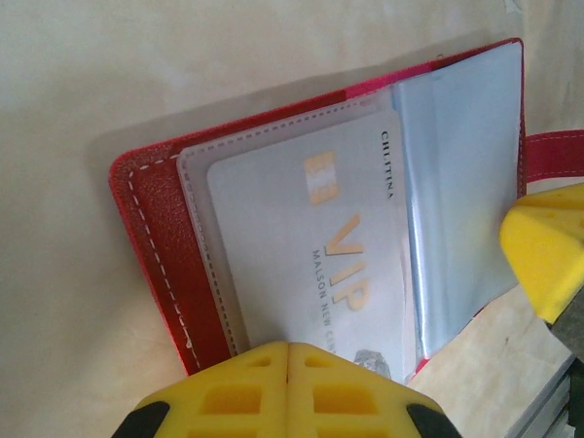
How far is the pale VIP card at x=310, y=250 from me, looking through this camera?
0.091 metres.
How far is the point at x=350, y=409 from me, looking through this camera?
0.072 metres.
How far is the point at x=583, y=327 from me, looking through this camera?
0.120 metres.
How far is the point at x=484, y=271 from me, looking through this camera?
0.142 metres.
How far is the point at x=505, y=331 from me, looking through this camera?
0.190 metres.
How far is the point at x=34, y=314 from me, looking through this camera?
0.066 metres.
